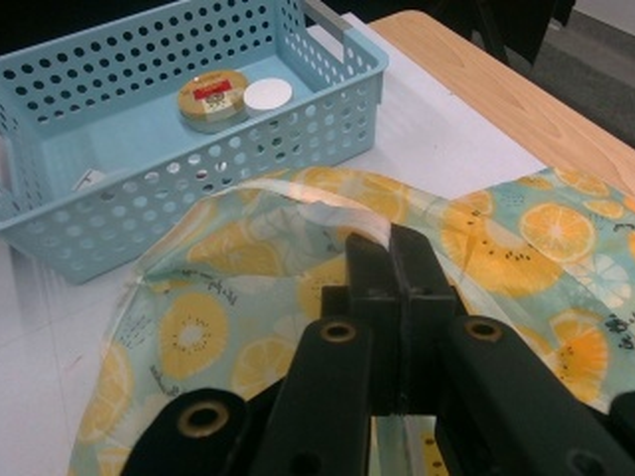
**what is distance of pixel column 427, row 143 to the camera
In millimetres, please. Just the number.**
380

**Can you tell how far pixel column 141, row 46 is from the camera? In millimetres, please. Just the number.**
420

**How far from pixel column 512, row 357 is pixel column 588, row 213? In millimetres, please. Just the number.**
305

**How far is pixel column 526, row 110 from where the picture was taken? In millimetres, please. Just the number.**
421

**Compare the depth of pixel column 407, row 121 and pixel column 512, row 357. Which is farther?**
pixel column 407, row 121

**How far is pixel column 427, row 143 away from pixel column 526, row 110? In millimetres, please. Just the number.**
128

